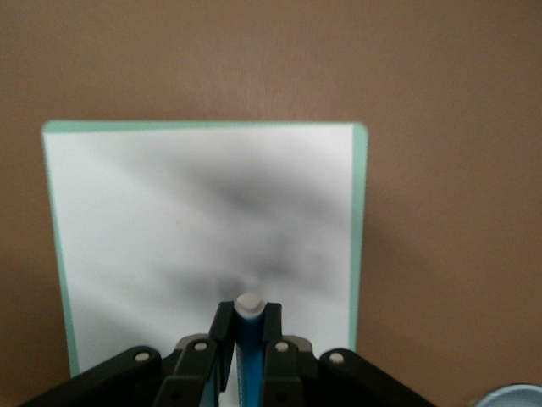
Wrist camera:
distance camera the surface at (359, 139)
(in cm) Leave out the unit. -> 22.8
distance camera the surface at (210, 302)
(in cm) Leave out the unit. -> 24.6
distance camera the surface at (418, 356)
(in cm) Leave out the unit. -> 25.8
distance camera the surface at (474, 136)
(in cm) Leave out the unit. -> 23.0
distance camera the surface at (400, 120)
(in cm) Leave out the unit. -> 22.7
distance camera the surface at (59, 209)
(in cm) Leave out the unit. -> 23.3
